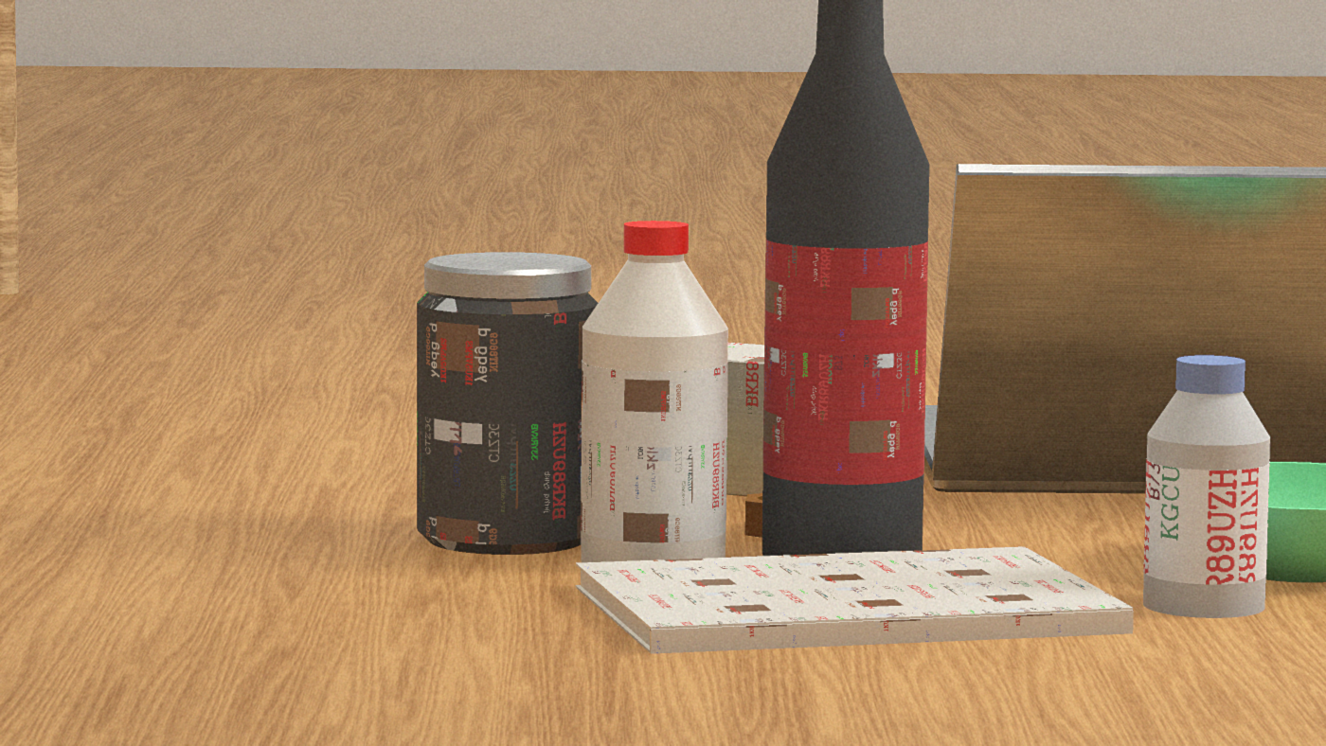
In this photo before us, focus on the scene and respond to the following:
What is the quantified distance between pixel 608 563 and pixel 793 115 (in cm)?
22.8

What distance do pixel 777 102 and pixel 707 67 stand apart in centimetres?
52.1

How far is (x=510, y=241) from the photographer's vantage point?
3257 mm

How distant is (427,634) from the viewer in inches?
68.87

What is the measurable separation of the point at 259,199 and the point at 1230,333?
1.659 meters

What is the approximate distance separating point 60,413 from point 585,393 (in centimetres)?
55.1

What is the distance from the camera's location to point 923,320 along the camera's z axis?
191.4cm

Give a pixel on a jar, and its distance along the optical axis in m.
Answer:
(501,401), 1.916 m

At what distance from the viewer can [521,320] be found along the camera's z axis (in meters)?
1.911

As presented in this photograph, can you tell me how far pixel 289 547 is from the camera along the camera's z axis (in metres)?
1.946

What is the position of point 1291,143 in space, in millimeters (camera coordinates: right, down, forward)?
(650, -238, 4238)

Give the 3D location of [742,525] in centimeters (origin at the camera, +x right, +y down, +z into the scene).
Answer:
(3.9, 7.5, 201.4)

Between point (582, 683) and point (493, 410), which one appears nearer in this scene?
point (582, 683)

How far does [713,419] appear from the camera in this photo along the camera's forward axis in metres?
1.891

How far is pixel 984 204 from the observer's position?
1989 mm

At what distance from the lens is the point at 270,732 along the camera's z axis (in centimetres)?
156.7

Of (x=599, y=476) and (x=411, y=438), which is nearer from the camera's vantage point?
(x=599, y=476)

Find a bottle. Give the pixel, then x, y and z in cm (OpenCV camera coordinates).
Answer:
(1207, 496), at (23.8, 5.4, 179.2)
